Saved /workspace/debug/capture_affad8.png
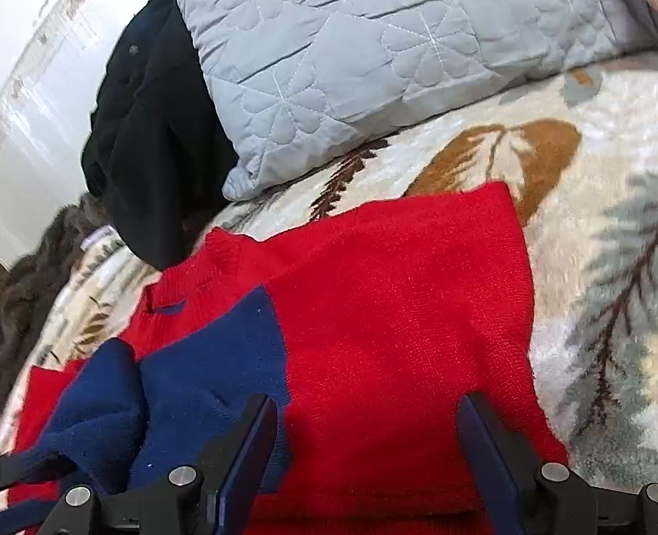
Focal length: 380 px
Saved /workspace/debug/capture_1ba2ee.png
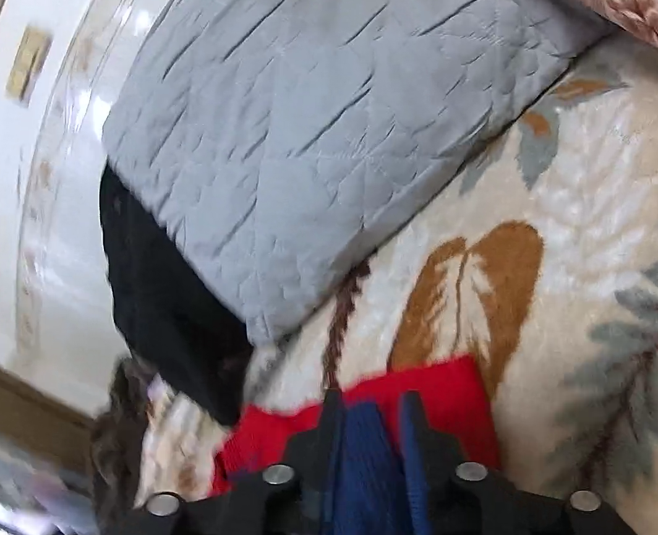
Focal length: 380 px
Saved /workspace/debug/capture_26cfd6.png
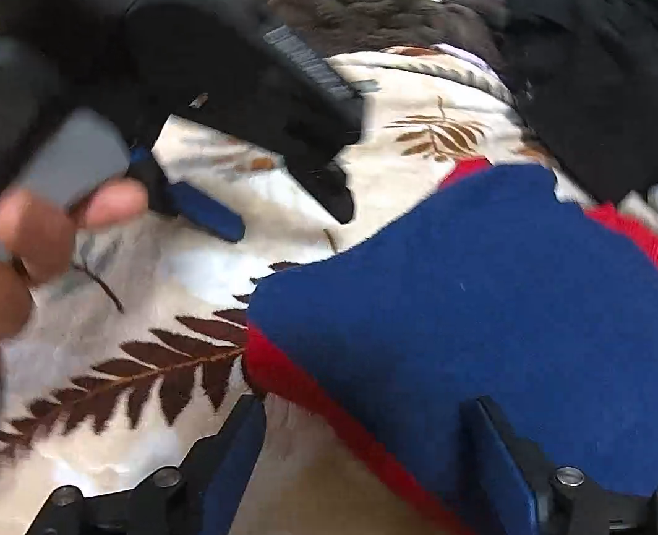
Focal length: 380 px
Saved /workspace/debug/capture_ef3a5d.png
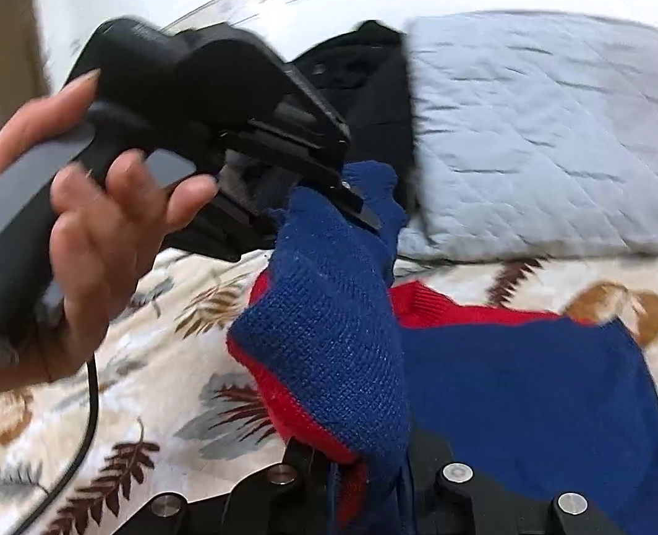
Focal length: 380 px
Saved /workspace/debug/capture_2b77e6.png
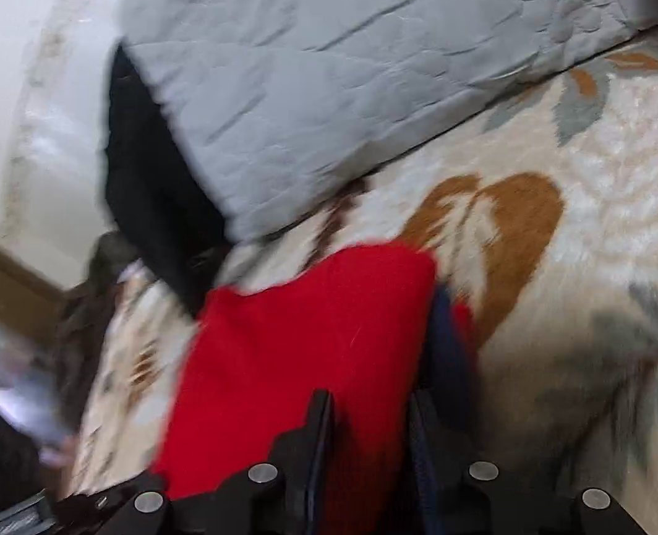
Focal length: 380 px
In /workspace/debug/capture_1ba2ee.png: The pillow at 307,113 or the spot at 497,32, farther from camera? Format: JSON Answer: {"estimate": "pillow at 307,113"}
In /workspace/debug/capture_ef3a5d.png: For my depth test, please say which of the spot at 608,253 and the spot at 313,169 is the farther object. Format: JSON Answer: {"estimate": "spot at 608,253"}
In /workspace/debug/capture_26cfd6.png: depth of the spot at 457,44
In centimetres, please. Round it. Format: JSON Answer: {"estimate_cm": 50}
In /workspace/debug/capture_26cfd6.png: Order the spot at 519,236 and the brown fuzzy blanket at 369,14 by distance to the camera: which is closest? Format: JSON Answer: {"estimate": "spot at 519,236"}
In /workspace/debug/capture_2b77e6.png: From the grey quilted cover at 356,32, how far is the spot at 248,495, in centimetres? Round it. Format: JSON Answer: {"estimate_cm": 28}
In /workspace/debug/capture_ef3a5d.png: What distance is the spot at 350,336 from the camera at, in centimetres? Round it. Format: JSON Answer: {"estimate_cm": 9}
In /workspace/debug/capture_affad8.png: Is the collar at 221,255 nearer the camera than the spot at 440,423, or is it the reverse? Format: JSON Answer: {"estimate": "spot at 440,423"}
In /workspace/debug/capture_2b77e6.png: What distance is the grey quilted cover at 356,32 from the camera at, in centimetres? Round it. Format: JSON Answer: {"estimate_cm": 24}
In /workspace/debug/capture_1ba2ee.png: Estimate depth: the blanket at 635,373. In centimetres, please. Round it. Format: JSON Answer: {"estimate_cm": 11}
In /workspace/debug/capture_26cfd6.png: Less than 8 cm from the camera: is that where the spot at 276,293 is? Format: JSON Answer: {"estimate": false}
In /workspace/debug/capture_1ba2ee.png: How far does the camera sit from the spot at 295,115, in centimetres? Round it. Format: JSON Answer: {"estimate_cm": 30}
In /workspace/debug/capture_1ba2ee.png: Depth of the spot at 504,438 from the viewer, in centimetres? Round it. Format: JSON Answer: {"estimate_cm": 15}
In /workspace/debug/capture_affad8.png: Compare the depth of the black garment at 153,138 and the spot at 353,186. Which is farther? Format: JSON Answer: {"estimate": "black garment at 153,138"}
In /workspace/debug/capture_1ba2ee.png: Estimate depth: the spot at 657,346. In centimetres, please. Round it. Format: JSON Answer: {"estimate_cm": 10}
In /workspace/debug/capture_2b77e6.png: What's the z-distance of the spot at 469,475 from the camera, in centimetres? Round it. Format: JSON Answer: {"estimate_cm": 7}
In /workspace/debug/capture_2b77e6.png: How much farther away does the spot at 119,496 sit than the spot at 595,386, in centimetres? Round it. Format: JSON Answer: {"estimate_cm": 5}
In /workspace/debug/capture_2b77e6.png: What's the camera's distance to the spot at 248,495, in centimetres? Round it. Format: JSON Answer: {"estimate_cm": 7}
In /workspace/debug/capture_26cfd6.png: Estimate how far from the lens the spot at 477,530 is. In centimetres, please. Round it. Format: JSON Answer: {"estimate_cm": 9}
